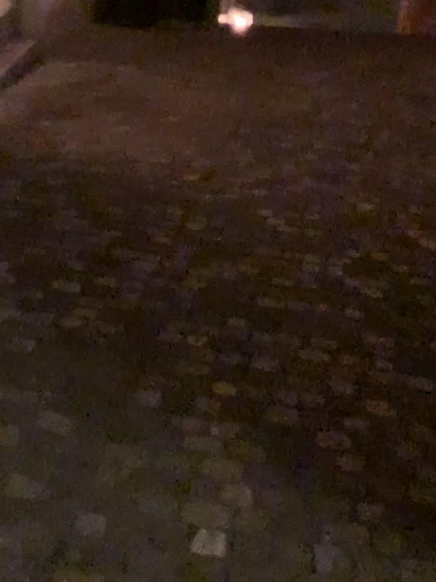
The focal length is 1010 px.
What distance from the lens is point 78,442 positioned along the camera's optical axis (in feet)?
7.84

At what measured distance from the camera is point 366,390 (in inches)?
111

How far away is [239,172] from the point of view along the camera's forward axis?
4.78 m

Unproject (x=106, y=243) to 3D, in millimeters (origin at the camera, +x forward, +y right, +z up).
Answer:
(3706, -410, 175)

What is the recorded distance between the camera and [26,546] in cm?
200

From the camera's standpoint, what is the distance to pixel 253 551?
6.78 feet

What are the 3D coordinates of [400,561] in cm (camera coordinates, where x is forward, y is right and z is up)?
(210, 37, -55)

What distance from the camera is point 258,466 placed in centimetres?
239

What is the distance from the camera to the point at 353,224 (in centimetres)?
423

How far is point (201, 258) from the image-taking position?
369 cm

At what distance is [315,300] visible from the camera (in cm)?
343

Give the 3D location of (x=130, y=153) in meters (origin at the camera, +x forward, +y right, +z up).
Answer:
(4.90, -0.43, 0.67)
